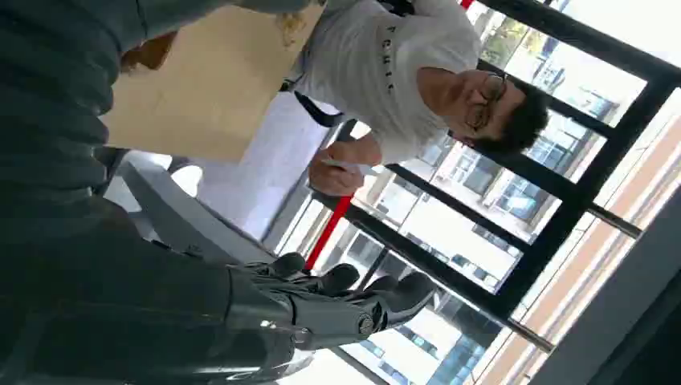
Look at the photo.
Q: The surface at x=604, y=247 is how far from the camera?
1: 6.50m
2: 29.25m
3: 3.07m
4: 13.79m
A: 3: 3.07m
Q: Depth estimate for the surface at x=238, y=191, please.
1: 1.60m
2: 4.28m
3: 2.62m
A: 3: 2.62m
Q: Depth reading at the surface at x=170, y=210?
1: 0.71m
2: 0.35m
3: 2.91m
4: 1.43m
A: 4: 1.43m
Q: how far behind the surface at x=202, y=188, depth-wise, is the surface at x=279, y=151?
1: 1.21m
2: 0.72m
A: 2: 0.72m
